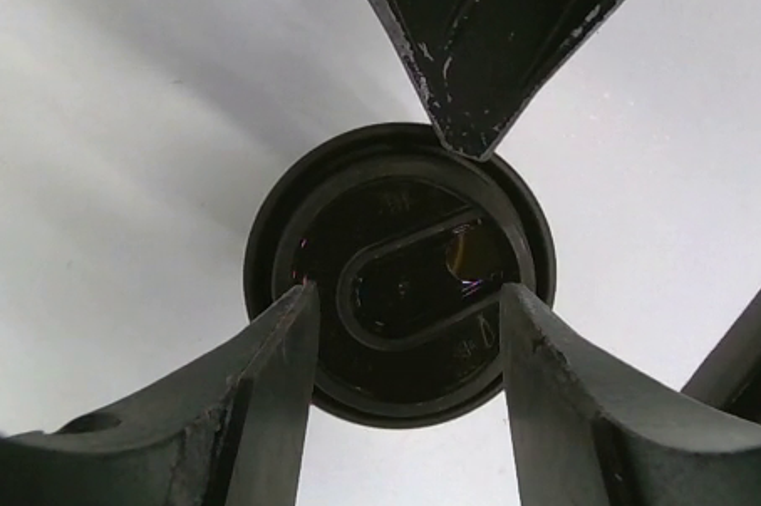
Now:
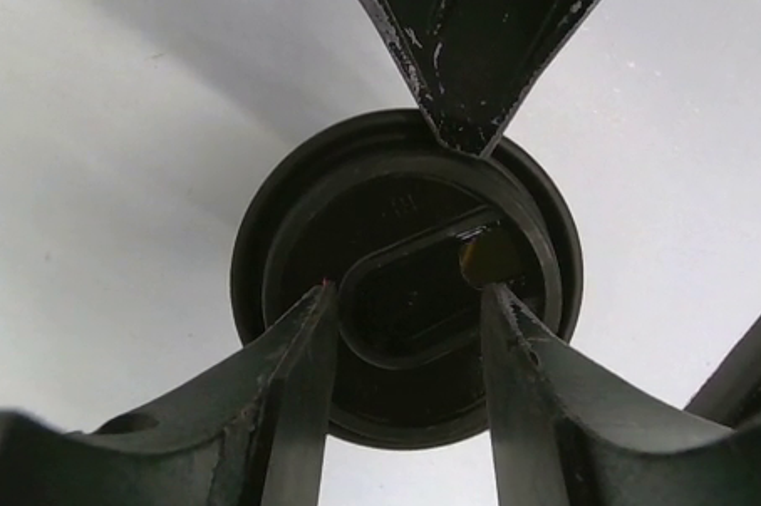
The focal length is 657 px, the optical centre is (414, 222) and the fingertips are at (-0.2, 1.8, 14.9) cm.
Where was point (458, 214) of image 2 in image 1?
[446, 213]
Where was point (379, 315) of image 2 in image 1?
[373, 302]
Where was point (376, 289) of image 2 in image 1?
[371, 278]
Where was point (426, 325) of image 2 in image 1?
[416, 306]
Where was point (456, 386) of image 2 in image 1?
[443, 366]
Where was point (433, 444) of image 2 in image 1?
[422, 420]
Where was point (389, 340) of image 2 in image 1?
[382, 325]
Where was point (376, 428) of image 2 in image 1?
[370, 403]
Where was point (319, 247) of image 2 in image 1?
[322, 239]
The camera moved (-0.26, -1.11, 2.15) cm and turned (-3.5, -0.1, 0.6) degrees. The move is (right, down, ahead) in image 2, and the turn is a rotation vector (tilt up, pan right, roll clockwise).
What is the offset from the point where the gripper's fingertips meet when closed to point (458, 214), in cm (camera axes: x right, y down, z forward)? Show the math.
Match in image 1: (446, 213)
Lens distortion: small
With the camera's turn undone = (446, 213) rotated by (3.5, 0.1, -0.6) degrees = (447, 172)
Disparity in y = 172 - 214 = -42 px
Pixels from centre = 172 - 222 = -50 px
Depth = (focal length * move down - pixels from centre * move ahead) / disparity = (657 * (-1.11) - (-50) * 2.15) / (-42) = (-729.27 - (-107.5)) / (-42) = -621.77 / (-42) = 14.8 cm
Right of the camera = (x - centre x) * depth / focal length = (458 - 414) * 14.8 / 657 = 1.0 cm
Down from the camera = (y - centre y) * depth / focal length = (214 - 222) * 14.8 / 657 = -0.2 cm
From the fingertips = (right, down, depth) - fingertips = (1.0, -0.2, 14.8) - (-0.2, 1.8, 14.9) = (1.2, -2.0, -0.1) cm
If I closed now, would that point be between the fingertips? maybe
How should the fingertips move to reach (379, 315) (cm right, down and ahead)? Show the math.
Match in image 1: (373, 302)
Lens distortion: small
With the camera's turn undone = (373, 302) rotated by (3.5, 0.1, -0.6) degrees = (375, 262)
Disparity in y = 262 - 315 = -53 px
Pixels from centre = 262 - 222 = 40 px
Depth = (focal length * move down - pixels from centre * move ahead) / disparity = (657 * (-1.11) - 40 * 2.15) / (-53) = (-729.27 - 86) / (-53) = -815.27 / (-53) = 15.4 cm
Right of the camera = (x - centre x) * depth / focal length = (379 - 414) * 15.4 / 657 = -0.8 cm
Down from the camera = (y - centre y) * depth / focal length = (315 - 222) * 15.4 / 657 = 2.2 cm
From the fingertips = (right, down, depth) - fingertips = (-0.8, 2.2, 15.4) - (-0.2, 1.8, 14.9) = (-0.6, 0.4, 0.5) cm
If I closed now, would that point be between the fingertips? yes
